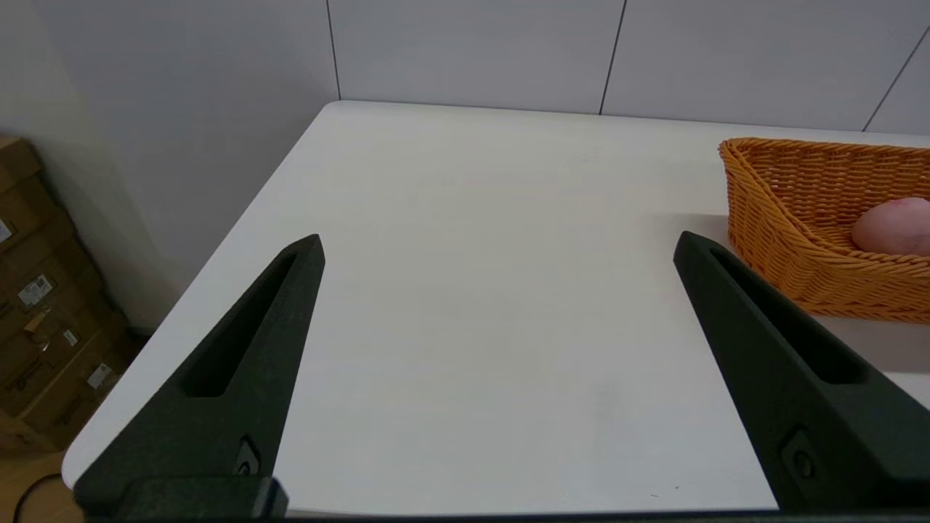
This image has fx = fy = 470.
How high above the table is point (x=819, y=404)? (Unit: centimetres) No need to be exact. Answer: 22 cm
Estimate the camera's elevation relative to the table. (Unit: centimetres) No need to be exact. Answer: 28 cm
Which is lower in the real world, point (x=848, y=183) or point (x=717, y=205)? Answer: Point (x=717, y=205)
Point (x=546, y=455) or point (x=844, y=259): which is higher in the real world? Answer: Point (x=844, y=259)
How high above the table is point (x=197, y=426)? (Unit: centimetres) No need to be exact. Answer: 22 cm
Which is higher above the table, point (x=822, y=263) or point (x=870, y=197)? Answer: Point (x=822, y=263)
